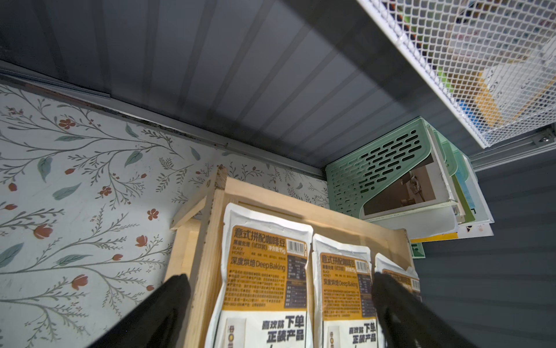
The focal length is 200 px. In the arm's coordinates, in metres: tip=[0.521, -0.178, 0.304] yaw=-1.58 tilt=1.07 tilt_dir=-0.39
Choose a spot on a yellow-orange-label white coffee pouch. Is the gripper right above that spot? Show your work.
Yellow-orange-label white coffee pouch: at (259, 314)
Where the gripper would land: (230, 284)
Offset right in the image ≈ 0.025 m
Offset up in the image ≈ -0.019 m
Image right, in the arm's axes = (cos(yaw), sin(yaw)) = (cos(-1.58), sin(-1.58)) = (-0.009, -1.000)
Image up, in the arm's axes = (-sin(yaw), cos(yaw)) = (1.000, -0.009)
Move = offset right × image right + offset up × image up = 0.025 × (-0.009, -1.000) + (-0.019) × (1.000, -0.009) = (-0.019, -0.025) m
Target = tip + move = (0.521, -0.178) + (-0.019, -0.025) = (0.502, -0.203) m
Length of the move = √((-0.019)² + (-0.025)²) = 0.031 m
Lined up (within 0.02 m)? 0.031 ≥ 0.02, so no
